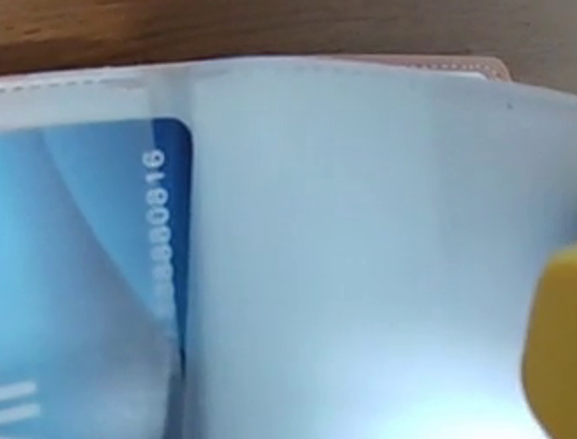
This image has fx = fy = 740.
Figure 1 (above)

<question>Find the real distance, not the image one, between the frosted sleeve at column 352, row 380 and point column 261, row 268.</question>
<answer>18 millimeters.</answer>
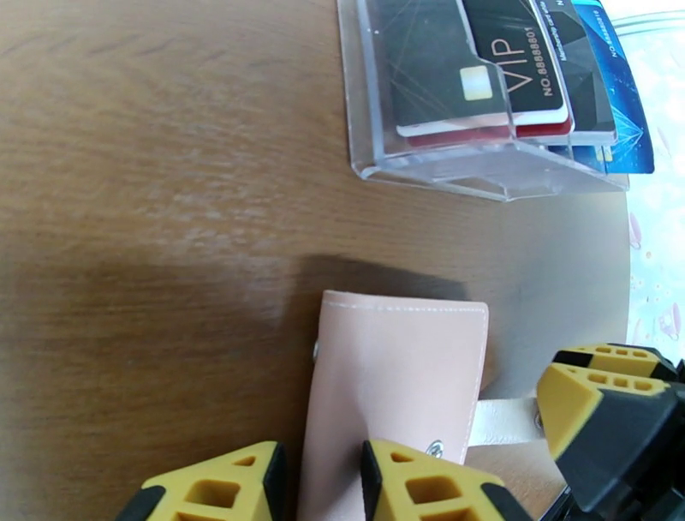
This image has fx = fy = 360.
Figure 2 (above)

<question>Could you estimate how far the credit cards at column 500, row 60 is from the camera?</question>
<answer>81 millimeters.</answer>
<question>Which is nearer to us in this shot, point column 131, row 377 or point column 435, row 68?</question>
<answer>Point column 131, row 377.</answer>
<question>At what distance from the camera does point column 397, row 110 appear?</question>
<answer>99 millimeters.</answer>
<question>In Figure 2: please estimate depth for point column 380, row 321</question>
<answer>90 millimeters.</answer>
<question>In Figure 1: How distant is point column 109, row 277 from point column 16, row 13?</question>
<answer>37 millimeters.</answer>
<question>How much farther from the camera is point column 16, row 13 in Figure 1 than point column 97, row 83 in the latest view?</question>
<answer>27 millimeters.</answer>
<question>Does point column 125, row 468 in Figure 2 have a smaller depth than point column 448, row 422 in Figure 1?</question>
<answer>Yes.</answer>
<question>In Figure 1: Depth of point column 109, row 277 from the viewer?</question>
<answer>87 millimeters.</answer>
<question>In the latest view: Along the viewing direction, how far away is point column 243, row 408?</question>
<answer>85 millimeters.</answer>
